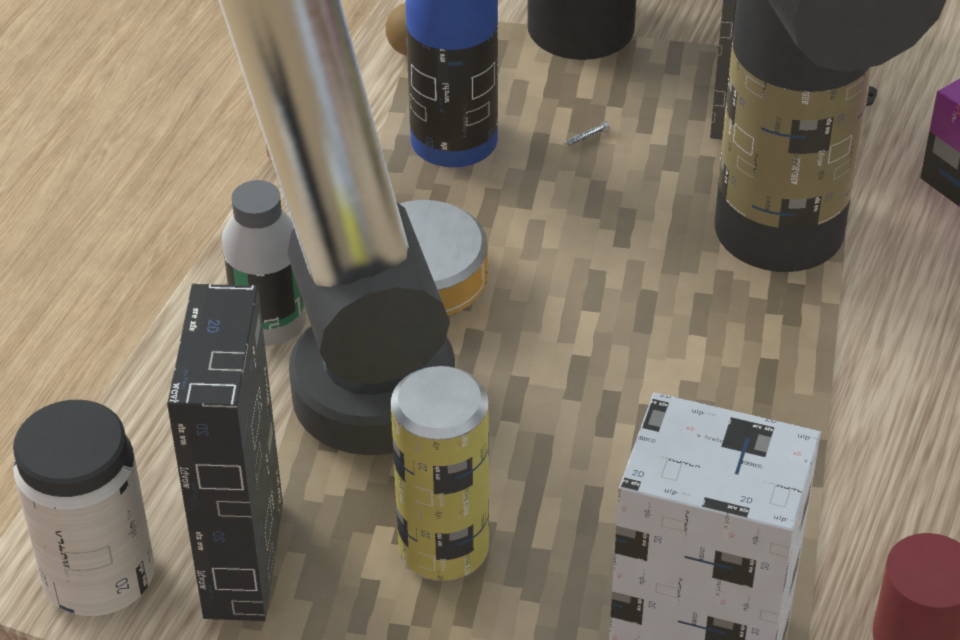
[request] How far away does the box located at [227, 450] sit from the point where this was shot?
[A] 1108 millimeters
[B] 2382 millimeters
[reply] A
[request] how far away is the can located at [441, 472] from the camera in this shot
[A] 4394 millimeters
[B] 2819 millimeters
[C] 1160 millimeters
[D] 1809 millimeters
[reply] C
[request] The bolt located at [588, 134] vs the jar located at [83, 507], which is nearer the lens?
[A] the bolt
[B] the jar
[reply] B
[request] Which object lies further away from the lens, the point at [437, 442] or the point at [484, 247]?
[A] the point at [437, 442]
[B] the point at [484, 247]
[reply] B
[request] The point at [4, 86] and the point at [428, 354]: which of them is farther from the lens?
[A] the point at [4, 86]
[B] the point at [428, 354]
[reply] A
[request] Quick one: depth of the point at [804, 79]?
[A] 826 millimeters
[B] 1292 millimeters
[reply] B
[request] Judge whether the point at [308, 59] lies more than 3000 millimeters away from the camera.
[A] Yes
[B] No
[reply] B
